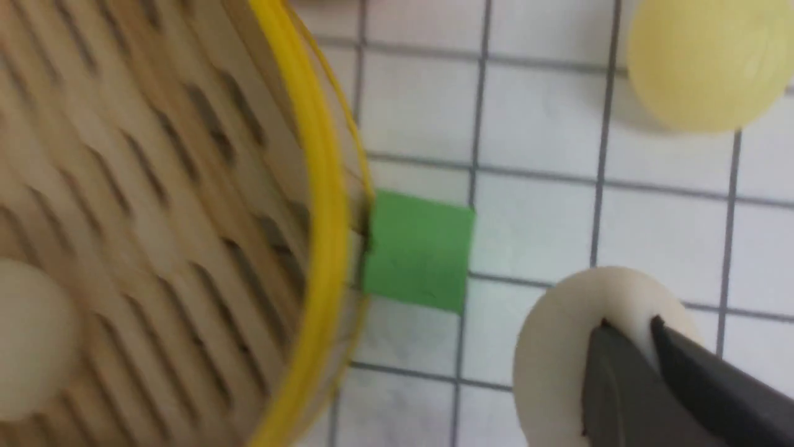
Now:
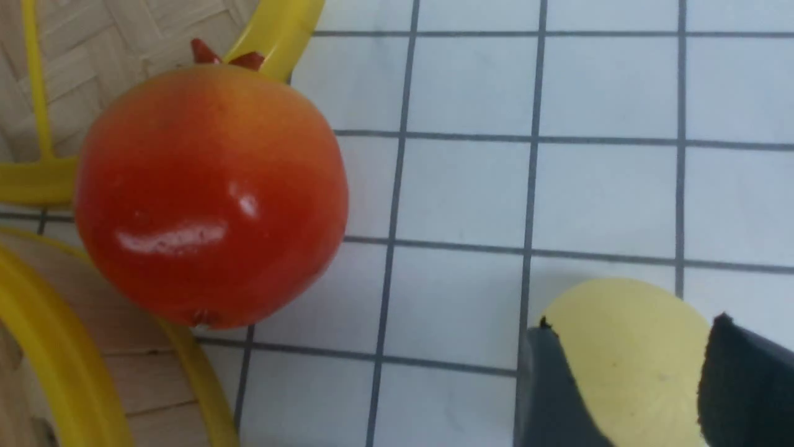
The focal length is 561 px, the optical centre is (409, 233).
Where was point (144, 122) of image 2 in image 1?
out of view
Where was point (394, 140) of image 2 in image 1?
out of view
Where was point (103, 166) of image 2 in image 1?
out of view
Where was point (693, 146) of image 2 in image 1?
out of view
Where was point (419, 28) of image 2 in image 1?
out of view
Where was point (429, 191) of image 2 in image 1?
out of view
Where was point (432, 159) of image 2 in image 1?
out of view
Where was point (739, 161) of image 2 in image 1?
out of view
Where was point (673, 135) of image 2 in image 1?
out of view
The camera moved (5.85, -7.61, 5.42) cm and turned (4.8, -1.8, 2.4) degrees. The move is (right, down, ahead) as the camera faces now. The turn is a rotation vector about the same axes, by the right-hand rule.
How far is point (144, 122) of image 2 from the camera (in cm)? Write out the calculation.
In image 1: out of view, so can't triangulate
Depth by eye ≈ 14.5 cm
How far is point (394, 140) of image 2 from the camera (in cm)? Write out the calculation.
In image 1: out of view, so can't triangulate
Depth by eye ≈ 21.0 cm
